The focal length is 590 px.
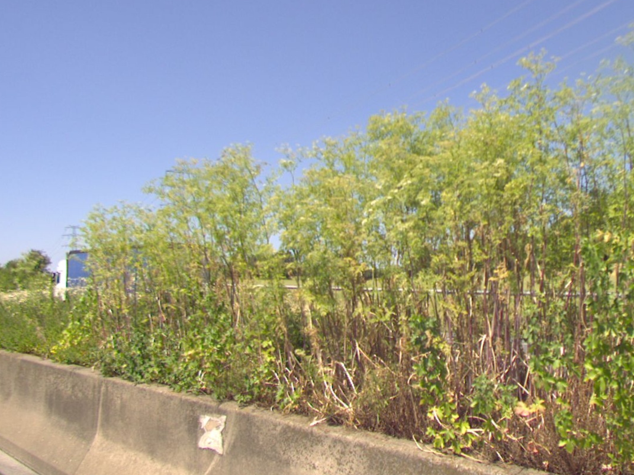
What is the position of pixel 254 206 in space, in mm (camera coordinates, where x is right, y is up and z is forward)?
(-449, 217, 4520)

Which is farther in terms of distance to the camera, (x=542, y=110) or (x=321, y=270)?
(x=321, y=270)

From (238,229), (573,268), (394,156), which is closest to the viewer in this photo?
(573,268)

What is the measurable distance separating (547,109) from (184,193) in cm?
268

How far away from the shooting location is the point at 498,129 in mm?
2905

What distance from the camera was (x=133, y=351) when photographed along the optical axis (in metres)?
4.73

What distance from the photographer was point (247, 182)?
409cm

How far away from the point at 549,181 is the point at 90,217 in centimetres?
436

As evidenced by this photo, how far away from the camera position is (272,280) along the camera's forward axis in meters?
4.08

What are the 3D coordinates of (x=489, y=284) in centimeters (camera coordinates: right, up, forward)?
(90, -23, 298)

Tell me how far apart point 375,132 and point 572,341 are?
196 cm

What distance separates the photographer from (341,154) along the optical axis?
3.92 m

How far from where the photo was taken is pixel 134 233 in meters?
4.87

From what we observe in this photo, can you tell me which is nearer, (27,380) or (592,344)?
(592,344)

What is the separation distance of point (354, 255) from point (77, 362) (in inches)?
136

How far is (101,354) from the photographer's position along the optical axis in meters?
4.90

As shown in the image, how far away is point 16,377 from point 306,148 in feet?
14.2

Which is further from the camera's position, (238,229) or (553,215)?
(238,229)

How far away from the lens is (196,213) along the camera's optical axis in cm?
460

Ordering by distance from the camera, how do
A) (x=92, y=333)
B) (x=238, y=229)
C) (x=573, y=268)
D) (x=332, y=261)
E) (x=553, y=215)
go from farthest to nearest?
(x=92, y=333) → (x=238, y=229) → (x=332, y=261) → (x=573, y=268) → (x=553, y=215)

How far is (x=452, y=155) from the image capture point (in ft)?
10.8

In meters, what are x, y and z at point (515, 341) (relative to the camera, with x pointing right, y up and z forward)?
(1.08, -0.54, 3.06)

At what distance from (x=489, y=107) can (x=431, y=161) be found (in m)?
0.65
